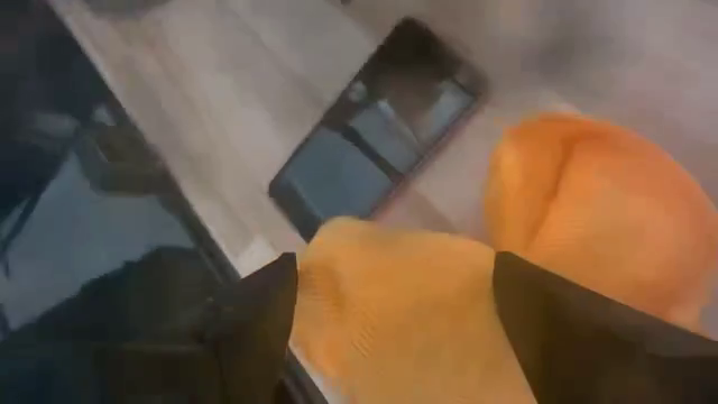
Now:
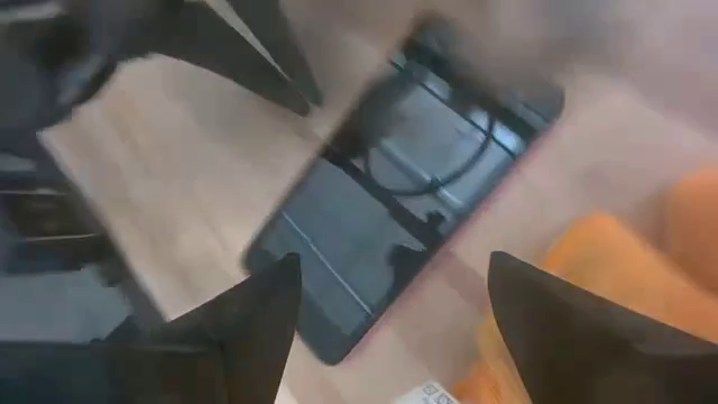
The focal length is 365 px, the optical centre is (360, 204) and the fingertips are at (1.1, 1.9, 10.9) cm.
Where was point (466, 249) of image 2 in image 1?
[424, 187]
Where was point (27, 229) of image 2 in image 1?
[110, 156]
